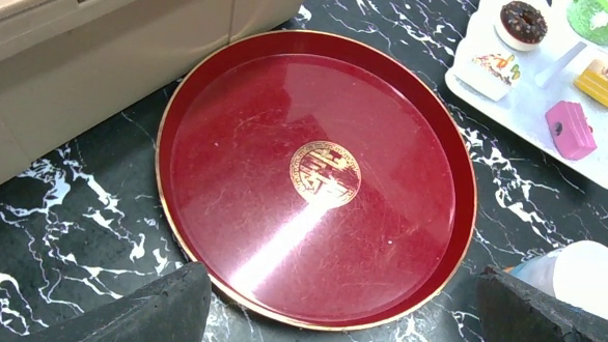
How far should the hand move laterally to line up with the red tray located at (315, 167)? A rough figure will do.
1 in to the left
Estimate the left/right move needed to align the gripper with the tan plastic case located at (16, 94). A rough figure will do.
8 in to the left
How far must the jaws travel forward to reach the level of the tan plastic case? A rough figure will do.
~6 in
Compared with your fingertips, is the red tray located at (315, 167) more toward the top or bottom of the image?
top
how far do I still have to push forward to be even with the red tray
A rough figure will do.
~9 in
